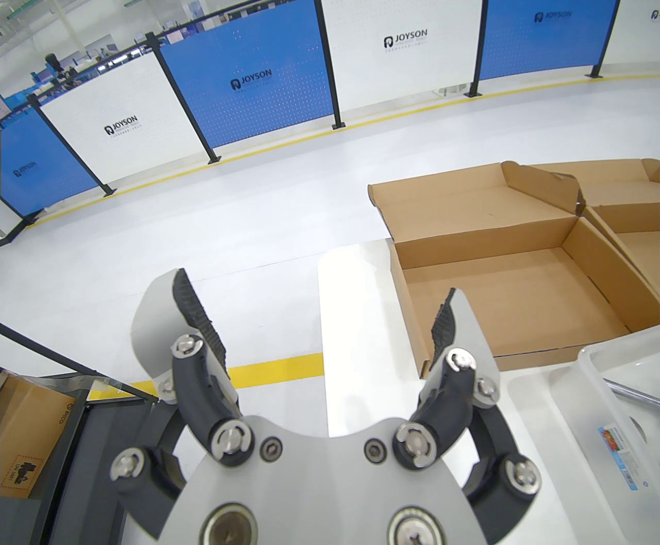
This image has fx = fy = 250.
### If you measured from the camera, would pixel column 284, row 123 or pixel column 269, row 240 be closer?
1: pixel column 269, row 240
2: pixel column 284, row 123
1

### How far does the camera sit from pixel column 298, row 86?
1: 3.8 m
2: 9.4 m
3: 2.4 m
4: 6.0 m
3

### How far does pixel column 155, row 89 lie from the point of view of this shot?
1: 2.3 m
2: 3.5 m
1

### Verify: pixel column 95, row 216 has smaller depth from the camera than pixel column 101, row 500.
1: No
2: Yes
1

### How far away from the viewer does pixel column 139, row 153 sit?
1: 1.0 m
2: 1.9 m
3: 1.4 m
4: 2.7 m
4

